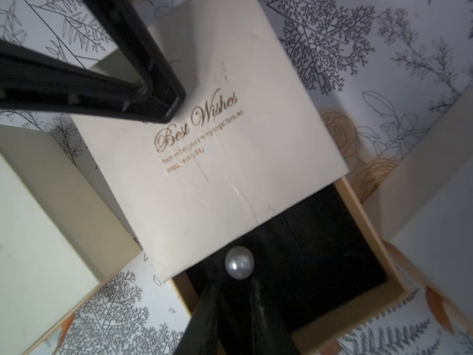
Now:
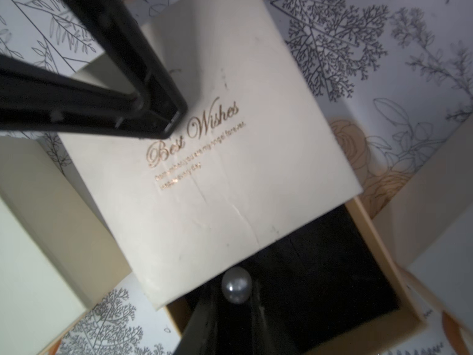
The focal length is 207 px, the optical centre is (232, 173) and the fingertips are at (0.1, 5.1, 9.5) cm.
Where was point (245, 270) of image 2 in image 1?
[247, 249]
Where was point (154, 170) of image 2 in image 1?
[161, 154]
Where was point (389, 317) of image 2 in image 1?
[378, 291]
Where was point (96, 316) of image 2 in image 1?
[105, 297]
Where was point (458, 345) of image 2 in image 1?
[441, 317]
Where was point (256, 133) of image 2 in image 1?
[254, 121]
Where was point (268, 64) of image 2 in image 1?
[264, 58]
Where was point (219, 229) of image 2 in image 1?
[220, 207]
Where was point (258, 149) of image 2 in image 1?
[255, 134]
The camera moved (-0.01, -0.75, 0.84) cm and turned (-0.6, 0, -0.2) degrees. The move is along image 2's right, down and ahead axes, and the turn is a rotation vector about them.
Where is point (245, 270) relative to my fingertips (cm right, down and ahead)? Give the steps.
Same point in image 1: (247, 249)
Lens distortion: small
Without the rotation = (247, 249) rotated by (0.6, 0, 0.2) degrees = (247, 247)
Shift in y = 247 - 270 = -23 px
Pixels from centre = 247 - 173 = 74 px
Depth = (focal length * move down - pixels from centre * move ahead) / shift = (207 * (-0.75) - 74 * 0.84) / (-23) = (-155.25 - 62.16) / (-23) = -217.41 / (-23) = 9.5 cm
Right of the camera ~ 0.6 cm
Down from the camera ~ 4.1 cm
Offset = (right, down, depth) - fingertips = (0.6, 4.1, 9.5) - (0.1, 5.1, 9.5) = (0.5, -1.0, 0.0) cm
Would closing now pinch that exact spot? yes
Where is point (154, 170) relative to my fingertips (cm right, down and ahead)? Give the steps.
Same point in image 1: (161, 154)
Lens distortion: small
Without the rotation = (161, 154) rotated by (0.6, 0, 0.2) degrees = (161, 152)
Shift in y = 152 - 170 = -18 px
Pixels from centre = 152 - 173 = -21 px
Depth = (focal length * move down - pixels from centre * move ahead) / shift = (207 * (-0.75) - (-21) * 0.84) / (-18) = (-155.25 - (-17.64)) / (-18) = -137.61 / (-18) = 7.6 cm
Right of the camera = (x - centre x) * depth / focal length = (154 - 232) * 7.6 / 207 = -2.9 cm
Down from the camera = (y - centre y) * depth / focal length = (170 - 173) * 7.6 / 207 = -0.1 cm
Offset = (right, down, depth) - fingertips = (-2.9, -0.1, 7.6) - (0.1, 5.1, 9.5) = (-3.0, -5.2, -1.9) cm
Would closing now pinch that exact spot? no
